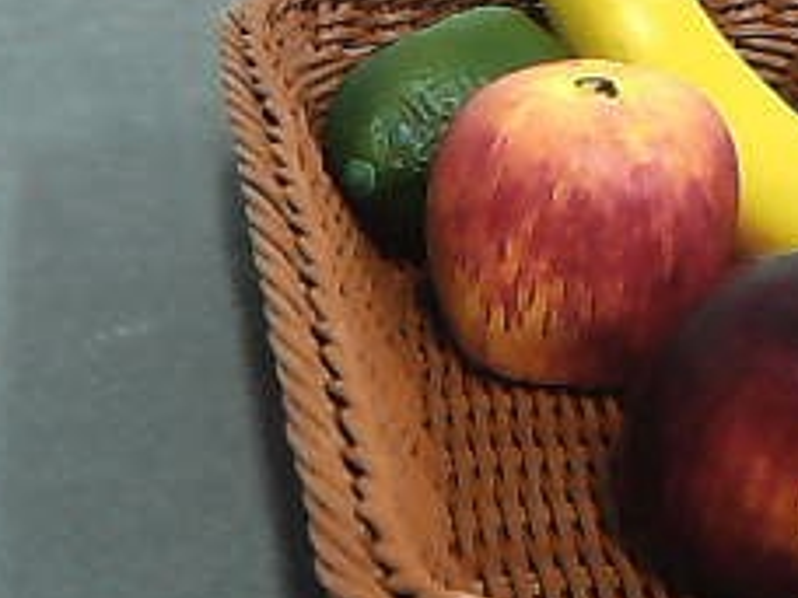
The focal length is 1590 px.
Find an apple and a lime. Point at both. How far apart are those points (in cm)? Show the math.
Apple: at (586, 173), depth ≈ 33.2 cm
Lime: at (393, 113), depth ≈ 39.9 cm
Gap in the image plane ≈ 4.4 cm
Depth gap = 39.9 − 33.2 = 6.7 cm
Straight-line distance = √(gap in the image plane² + depth gap²) = √(4.4² + 6.7²) = 8.0 cm
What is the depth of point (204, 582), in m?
0.33
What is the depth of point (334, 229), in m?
0.37
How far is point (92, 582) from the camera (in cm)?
32.5
